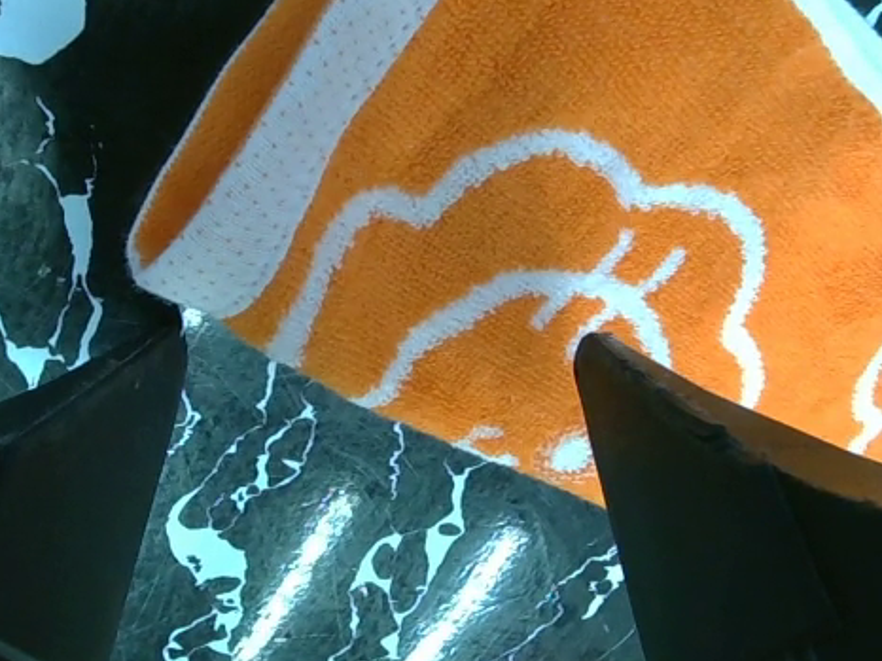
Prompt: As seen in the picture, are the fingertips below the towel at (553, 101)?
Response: Yes.

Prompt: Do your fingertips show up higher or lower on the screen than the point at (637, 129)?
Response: The fingertips are lower in the shot.

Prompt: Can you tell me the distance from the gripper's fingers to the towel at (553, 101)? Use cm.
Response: The towel at (553, 101) is 6.0 cm away.

